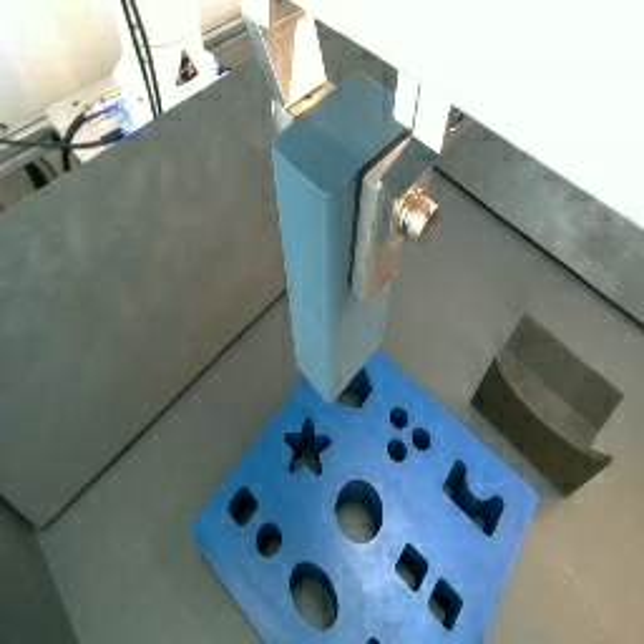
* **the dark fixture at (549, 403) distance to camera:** 45.0 centimetres
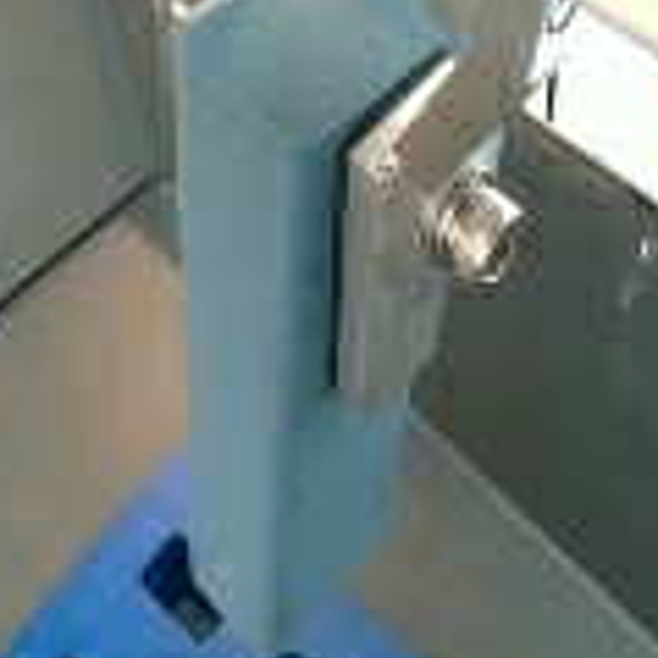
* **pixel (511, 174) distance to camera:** 43.5 centimetres
